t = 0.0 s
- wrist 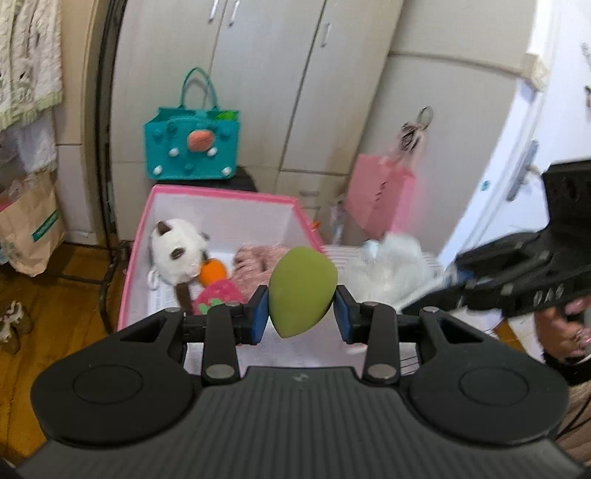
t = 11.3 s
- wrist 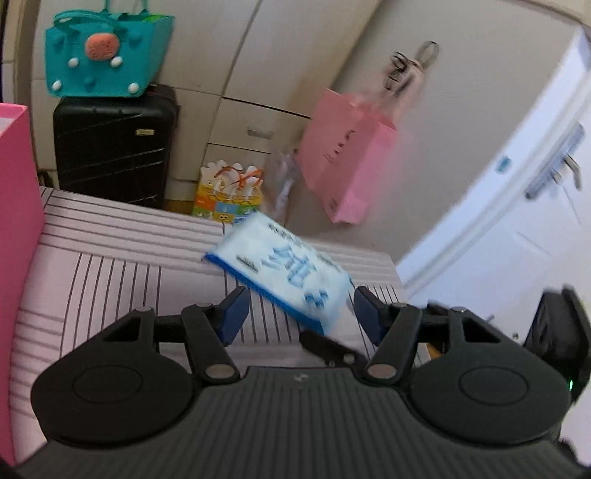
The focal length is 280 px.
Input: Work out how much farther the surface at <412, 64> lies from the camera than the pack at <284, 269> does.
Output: 28.9 cm
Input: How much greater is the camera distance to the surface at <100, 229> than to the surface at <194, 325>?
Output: 10.9 cm
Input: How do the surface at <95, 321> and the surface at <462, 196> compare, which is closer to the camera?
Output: the surface at <95, 321>
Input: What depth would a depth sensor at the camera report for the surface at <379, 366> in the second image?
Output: 6.2 cm
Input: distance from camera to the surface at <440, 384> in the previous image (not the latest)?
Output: 5.2 cm
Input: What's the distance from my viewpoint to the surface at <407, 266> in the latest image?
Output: 57.0 cm
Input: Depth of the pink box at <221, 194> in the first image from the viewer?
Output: 36.2 cm
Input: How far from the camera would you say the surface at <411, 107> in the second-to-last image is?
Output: 93.2 cm
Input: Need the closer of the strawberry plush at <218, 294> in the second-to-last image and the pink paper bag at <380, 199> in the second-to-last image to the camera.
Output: the strawberry plush
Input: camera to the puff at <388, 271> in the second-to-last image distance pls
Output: 16.9 cm
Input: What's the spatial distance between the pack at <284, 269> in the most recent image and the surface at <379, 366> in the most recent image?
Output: 17.7 cm
